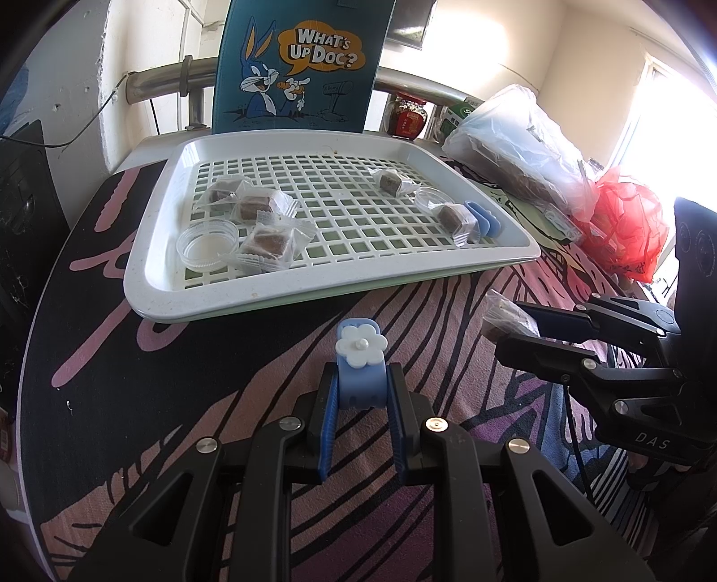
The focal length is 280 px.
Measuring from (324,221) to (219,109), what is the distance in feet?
0.998

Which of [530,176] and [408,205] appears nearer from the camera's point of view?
[408,205]

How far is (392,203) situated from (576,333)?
0.191 m

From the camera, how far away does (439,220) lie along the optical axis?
0.764 feet

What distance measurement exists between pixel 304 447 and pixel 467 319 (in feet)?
0.484

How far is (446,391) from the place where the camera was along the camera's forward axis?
0.143 meters

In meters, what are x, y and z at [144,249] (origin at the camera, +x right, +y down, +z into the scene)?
(-0.117, -0.028, 0.113)

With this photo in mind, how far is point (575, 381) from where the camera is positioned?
0.094 meters

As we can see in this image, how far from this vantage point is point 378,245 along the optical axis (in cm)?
19.6

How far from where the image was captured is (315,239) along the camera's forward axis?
0.608ft

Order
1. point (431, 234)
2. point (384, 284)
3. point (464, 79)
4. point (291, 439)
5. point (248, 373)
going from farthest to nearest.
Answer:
point (464, 79)
point (431, 234)
point (384, 284)
point (248, 373)
point (291, 439)

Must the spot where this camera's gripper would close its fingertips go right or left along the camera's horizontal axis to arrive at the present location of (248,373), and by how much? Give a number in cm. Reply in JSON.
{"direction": "left", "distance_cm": 5.5}

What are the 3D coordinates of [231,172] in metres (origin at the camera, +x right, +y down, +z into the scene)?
(-0.130, -0.129, 0.233)

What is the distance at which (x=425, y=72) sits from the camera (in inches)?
50.10

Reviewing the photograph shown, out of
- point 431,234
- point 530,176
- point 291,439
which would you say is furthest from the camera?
point 530,176

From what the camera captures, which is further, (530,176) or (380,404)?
(530,176)

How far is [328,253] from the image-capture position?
0.178m

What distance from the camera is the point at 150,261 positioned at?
0.112 meters

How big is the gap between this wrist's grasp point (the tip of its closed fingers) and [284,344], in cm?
4.3

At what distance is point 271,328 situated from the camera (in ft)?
0.477

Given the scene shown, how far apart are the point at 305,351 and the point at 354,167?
23.5cm

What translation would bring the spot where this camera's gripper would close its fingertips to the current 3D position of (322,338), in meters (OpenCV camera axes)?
(-0.021, -0.014, 0.018)

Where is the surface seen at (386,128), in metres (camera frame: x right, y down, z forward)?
(0.056, -0.372, 0.509)

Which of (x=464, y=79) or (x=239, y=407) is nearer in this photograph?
(x=239, y=407)

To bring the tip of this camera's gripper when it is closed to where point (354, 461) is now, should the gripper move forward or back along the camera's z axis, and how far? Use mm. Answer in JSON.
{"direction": "back", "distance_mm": 22}

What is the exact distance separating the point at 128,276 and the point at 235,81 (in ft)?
1.193

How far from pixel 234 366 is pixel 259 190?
0.124 metres
